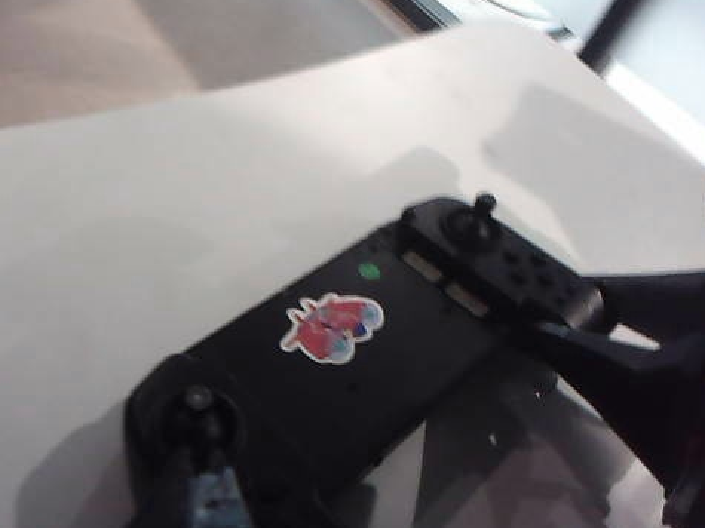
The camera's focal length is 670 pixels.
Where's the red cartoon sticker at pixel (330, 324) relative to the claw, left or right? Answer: Right.
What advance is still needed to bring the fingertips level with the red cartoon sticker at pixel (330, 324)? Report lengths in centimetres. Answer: 16.3 centimetres.
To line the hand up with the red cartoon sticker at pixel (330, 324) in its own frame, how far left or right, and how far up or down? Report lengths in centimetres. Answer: Right by 3.7 centimetres, down by 10.4 centimetres.
